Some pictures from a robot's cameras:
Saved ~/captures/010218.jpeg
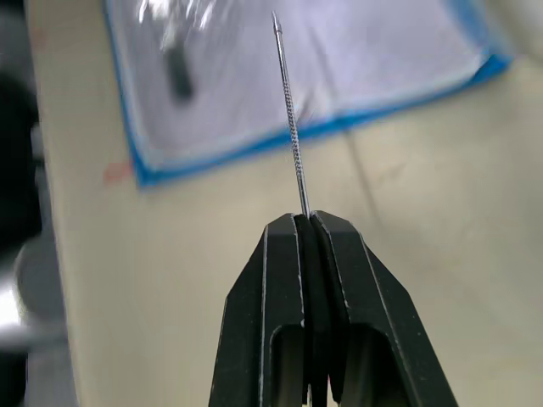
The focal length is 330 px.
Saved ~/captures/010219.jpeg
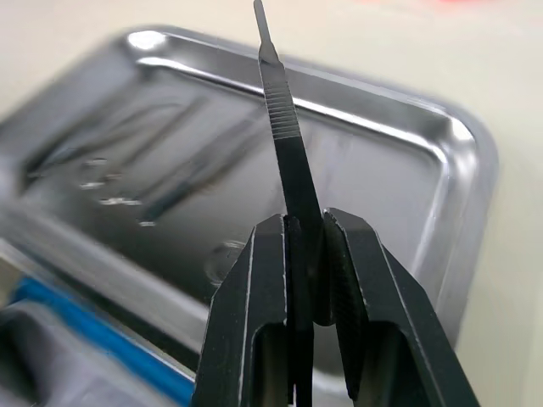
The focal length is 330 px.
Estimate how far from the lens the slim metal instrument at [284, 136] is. 103 mm
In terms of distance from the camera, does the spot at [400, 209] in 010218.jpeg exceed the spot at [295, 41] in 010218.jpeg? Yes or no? no
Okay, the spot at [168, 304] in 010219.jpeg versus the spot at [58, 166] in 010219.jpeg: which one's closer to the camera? the spot at [168, 304] in 010219.jpeg
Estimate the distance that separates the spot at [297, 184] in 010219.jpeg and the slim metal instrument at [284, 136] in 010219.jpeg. 17 mm
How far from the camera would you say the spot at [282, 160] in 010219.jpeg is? 101 mm
